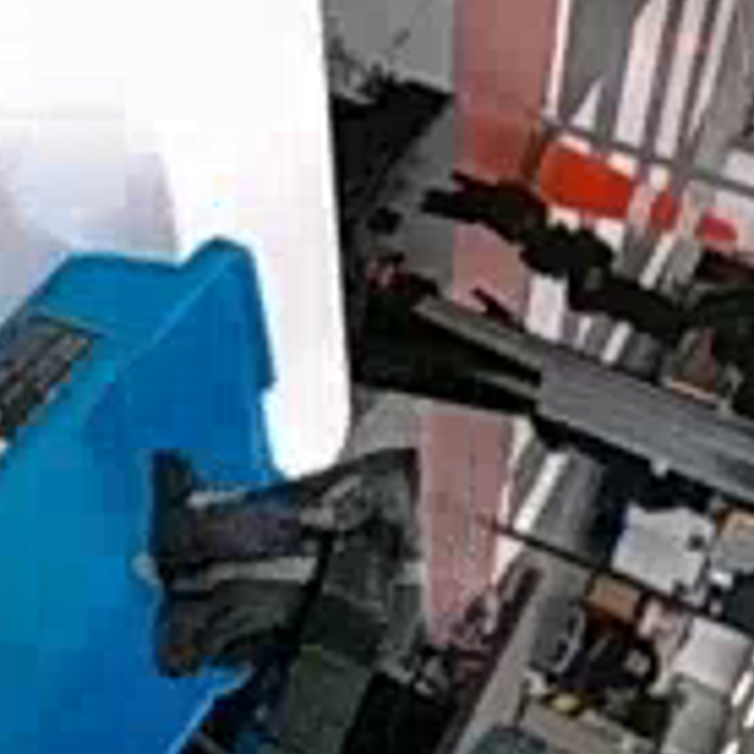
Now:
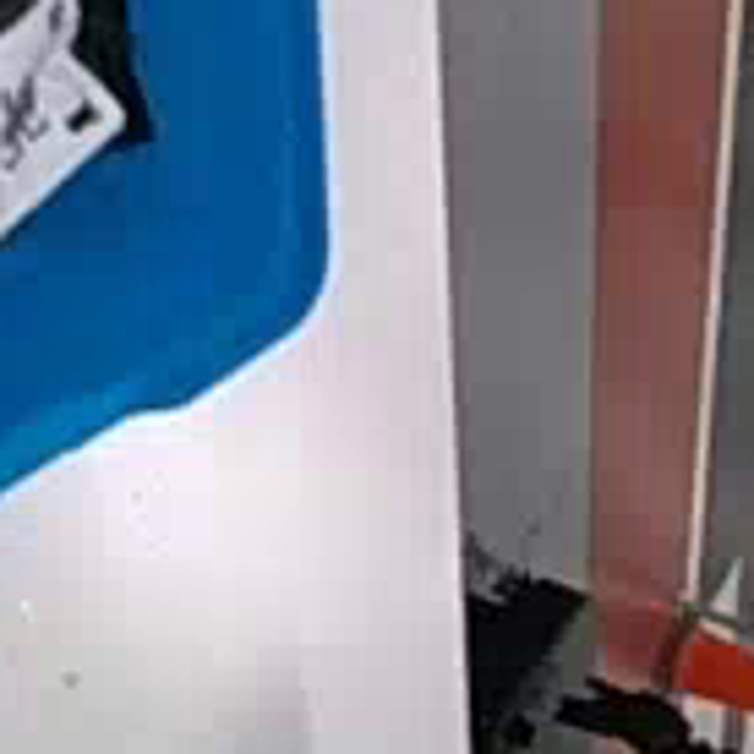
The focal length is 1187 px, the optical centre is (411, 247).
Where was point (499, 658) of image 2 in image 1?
[364, 152]
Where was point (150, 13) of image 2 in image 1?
out of view
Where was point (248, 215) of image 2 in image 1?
out of view
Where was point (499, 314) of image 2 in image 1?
out of view
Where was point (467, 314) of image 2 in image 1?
out of view
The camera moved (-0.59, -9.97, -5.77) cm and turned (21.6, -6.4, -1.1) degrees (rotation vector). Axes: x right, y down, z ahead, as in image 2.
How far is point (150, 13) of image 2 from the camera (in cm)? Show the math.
Match in image 1: out of view, so can't triangulate
Depth ≈ 36.1 cm
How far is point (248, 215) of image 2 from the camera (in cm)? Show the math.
Match in image 1: out of view, so can't triangulate
Depth ≈ 37.7 cm
